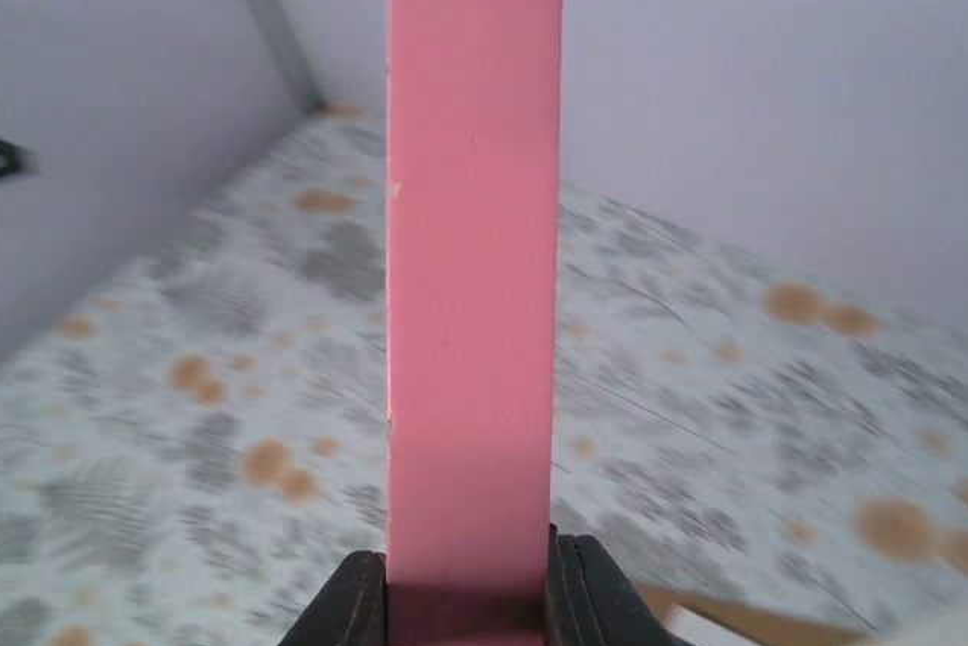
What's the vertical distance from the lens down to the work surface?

0.429 m

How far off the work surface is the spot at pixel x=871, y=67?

0.178 m

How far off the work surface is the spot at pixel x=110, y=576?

0.000 m

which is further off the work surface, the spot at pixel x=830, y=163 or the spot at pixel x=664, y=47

the spot at pixel x=664, y=47

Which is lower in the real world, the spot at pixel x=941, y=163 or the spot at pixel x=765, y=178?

the spot at pixel x=765, y=178

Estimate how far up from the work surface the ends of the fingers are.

0.335 m

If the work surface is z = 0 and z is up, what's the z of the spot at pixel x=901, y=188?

0.102 m

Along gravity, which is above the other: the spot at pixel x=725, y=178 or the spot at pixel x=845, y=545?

the spot at pixel x=725, y=178

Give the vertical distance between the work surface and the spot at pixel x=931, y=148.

0.135 m

